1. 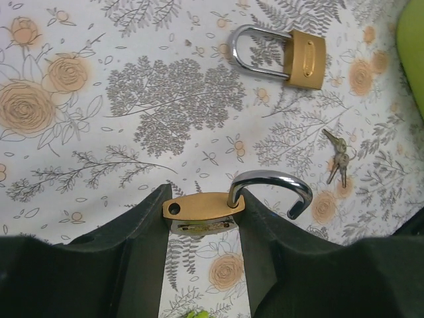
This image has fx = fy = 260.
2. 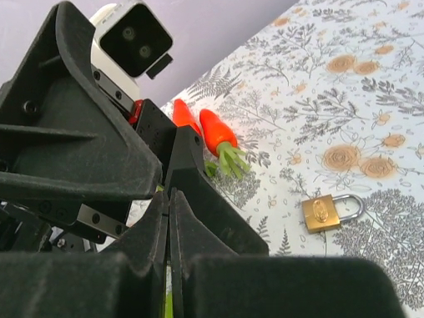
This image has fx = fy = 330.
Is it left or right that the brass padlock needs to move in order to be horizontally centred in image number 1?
left
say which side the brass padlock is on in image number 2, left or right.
right
